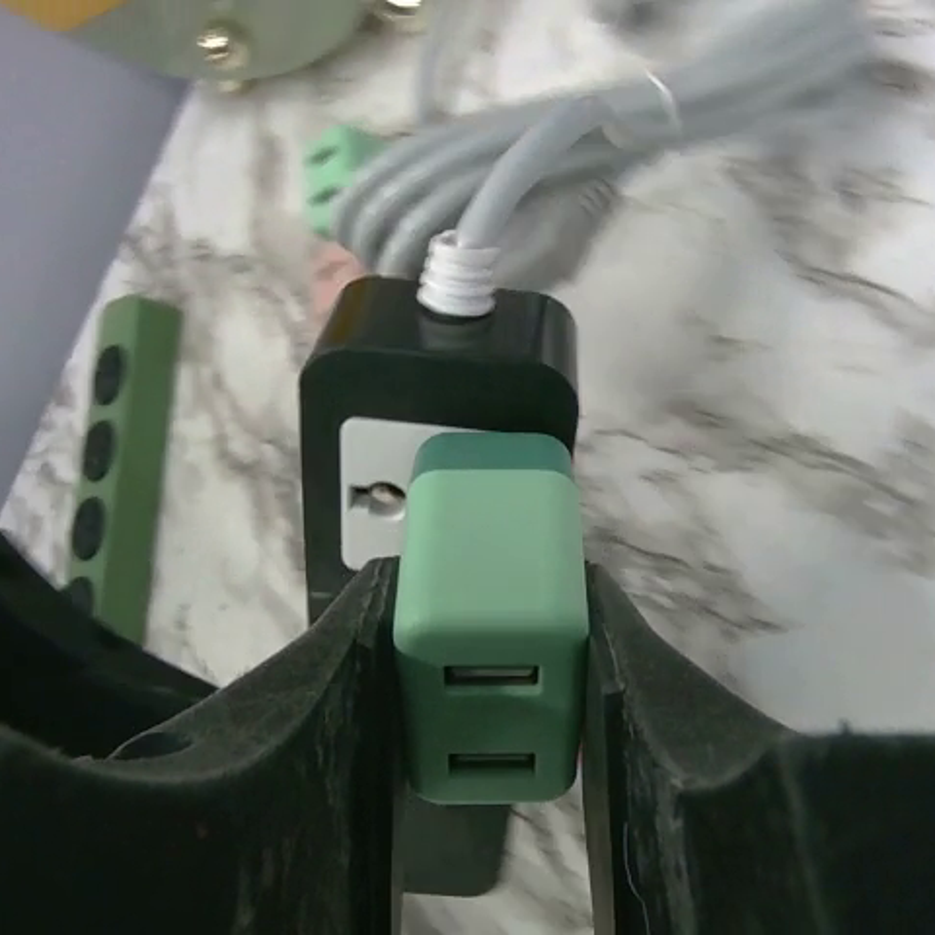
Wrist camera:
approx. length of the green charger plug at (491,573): 58 millimetres
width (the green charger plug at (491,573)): 26 millimetres
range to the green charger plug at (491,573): 116 millimetres
